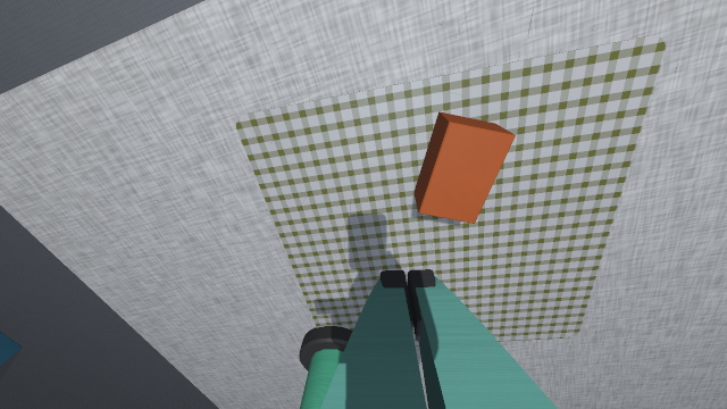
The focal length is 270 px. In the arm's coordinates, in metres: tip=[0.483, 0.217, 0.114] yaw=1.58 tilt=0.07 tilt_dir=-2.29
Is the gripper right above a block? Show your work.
Block: at (460, 167)
Spot straight below the gripper: (391, 143)
Gap right in the picture ≈ 0.047 m
Gap up in the picture ≈ -0.007 m
Picture right, in the arm's axes = (cos(yaw), sin(yaw)) = (cos(1.58), sin(1.58)) = (-0.009, 1.000)
Picture up, in the arm's axes = (-sin(yaw), cos(yaw)) = (-1.000, -0.009)
Move = gap right * picture right + gap up * picture up = 0.047 * (-0.009, 1.000) + (-0.007) * (-1.000, -0.009) = (0.007, 0.047) m
Target = tip + move = (0.483, 0.217) + (0.007, 0.047) = (0.490, 0.264) m
Length of the move = sqrt(0.007^2 + 0.047^2) = 0.048 m
Lined up (within 0.02 m)? 0.048 >= 0.02, so no
